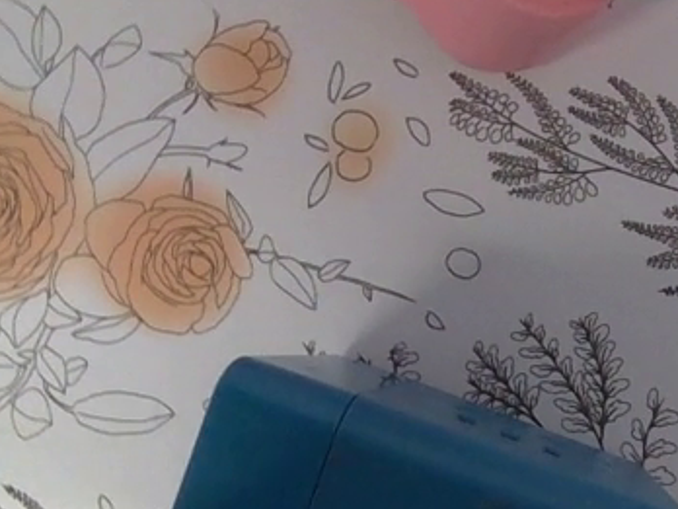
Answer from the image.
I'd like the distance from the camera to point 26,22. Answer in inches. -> 7.0 in
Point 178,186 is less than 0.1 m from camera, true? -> no
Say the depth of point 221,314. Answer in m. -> 0.162 m
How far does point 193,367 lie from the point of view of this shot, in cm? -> 16.2 cm
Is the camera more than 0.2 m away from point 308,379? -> no
